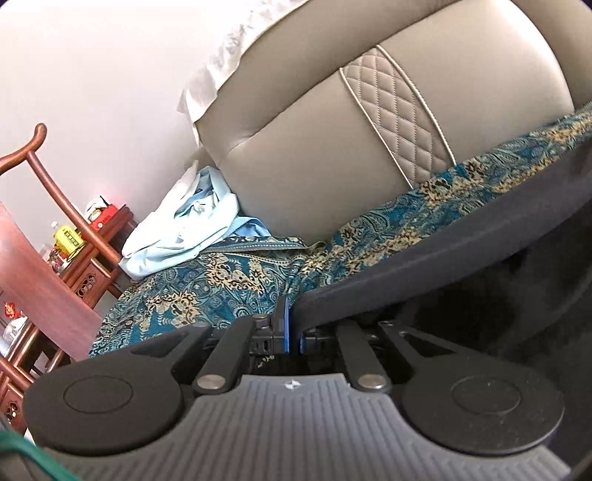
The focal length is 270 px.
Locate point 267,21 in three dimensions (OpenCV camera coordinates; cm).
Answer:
(-4.6, -38.2, 38.2)

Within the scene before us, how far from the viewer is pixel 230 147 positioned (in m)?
0.539

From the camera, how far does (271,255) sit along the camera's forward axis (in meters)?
0.505

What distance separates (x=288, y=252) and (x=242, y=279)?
0.349 feet

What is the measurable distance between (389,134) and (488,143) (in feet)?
0.524

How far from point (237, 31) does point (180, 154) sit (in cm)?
56.8

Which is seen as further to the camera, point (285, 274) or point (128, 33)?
point (128, 33)

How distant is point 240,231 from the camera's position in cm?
53.2

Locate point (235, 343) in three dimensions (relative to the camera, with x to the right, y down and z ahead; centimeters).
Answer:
(-1.7, 3.2, 7.6)

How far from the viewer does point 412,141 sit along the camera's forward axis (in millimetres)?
363

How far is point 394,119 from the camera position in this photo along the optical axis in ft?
1.179

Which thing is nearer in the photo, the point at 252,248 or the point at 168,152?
the point at 252,248

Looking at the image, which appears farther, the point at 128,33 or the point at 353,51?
the point at 128,33

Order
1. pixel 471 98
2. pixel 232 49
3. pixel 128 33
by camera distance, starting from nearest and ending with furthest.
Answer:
pixel 471 98 < pixel 232 49 < pixel 128 33

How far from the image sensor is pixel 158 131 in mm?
852

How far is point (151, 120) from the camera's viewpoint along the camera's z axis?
32.45 inches

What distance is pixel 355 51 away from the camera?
14.64 inches

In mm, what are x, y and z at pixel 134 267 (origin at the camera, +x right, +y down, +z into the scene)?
(-343, 69, 522)

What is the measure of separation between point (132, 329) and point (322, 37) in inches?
22.49

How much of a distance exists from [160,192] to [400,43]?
3.291 feet

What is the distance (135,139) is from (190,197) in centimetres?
51.4

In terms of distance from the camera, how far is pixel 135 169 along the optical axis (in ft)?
3.209

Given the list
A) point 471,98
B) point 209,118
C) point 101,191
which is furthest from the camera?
point 101,191
